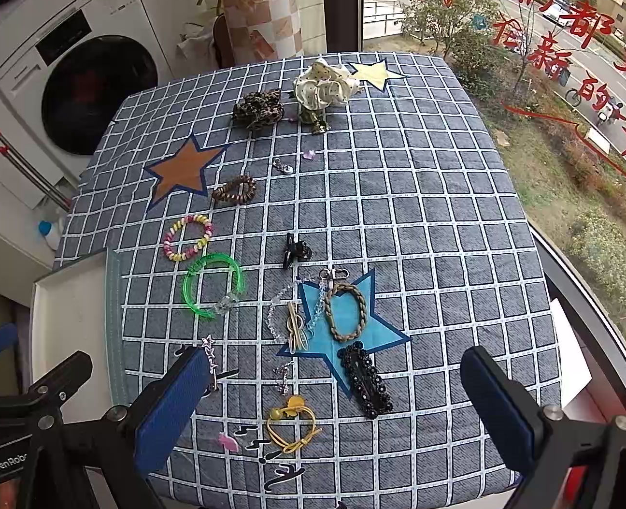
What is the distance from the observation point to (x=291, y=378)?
289 millimetres

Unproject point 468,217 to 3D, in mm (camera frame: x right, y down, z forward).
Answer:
(201, -49, 346)

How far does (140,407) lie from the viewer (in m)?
0.070

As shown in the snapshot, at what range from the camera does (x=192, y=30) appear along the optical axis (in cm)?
81.2

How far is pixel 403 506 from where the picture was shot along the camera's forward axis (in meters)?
0.214

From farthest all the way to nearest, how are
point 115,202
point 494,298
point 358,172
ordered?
1. point 115,202
2. point 358,172
3. point 494,298

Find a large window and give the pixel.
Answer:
(583, 129)

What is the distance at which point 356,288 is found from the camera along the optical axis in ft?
1.040

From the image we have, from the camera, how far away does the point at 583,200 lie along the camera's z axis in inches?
37.48

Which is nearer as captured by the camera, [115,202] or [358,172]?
[358,172]

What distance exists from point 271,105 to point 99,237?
355 mm

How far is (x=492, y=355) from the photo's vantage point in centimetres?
27.1

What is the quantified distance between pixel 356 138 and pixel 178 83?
1.534ft

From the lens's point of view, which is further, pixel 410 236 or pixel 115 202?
pixel 115 202

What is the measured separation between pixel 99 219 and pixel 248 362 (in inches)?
14.62

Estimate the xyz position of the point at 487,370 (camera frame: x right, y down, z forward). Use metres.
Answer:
(0.057, 0.038, 0.081)

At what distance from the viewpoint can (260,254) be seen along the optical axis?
352 mm

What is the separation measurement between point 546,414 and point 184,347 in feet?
1.127
